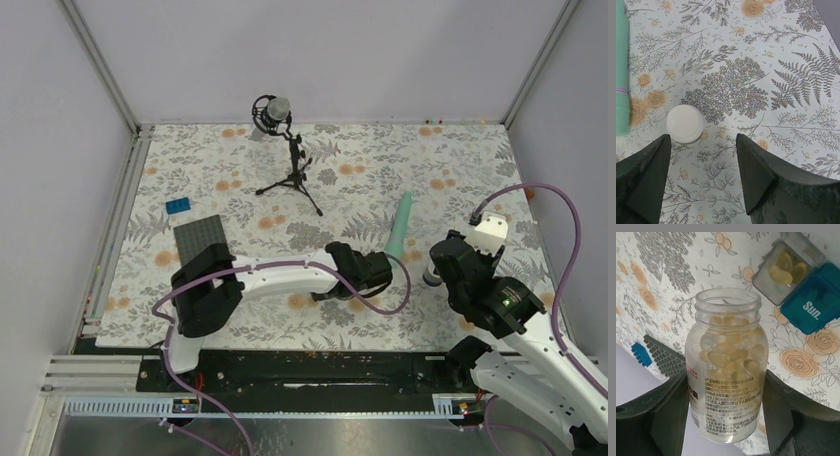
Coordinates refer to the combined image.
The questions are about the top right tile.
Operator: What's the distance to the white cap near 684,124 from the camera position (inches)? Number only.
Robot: 9.2
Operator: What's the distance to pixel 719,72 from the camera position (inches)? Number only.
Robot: 13.5
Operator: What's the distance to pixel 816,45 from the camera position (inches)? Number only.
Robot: 14.8
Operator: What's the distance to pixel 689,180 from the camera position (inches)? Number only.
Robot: 12.0
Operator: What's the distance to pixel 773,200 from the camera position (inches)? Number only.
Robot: 2.9
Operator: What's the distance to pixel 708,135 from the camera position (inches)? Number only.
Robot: 12.7
